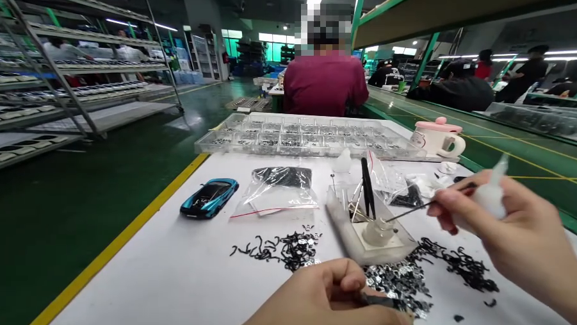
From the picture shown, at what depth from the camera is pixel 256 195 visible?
319 mm

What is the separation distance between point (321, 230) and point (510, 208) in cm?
18.9

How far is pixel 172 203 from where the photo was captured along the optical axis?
1.013 feet

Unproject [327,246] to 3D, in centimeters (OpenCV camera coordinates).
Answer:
(4.7, 13.2, 23.3)

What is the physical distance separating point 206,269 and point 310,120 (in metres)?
0.60

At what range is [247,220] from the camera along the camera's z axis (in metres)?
0.27

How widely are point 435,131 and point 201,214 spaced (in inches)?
21.20

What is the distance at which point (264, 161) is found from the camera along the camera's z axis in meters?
0.44

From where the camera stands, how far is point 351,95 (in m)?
1.17

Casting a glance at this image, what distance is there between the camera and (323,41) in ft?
4.15

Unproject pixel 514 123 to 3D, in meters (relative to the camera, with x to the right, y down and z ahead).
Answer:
(1.203, -0.279, 0.962)

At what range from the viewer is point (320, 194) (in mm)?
328

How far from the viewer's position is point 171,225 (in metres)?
0.27

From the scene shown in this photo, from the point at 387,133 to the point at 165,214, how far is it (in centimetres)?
60.8

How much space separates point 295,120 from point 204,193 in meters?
0.48

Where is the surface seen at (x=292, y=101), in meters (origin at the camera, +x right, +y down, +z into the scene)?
(0.030, -0.434, 1.125)

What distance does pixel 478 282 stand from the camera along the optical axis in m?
0.19
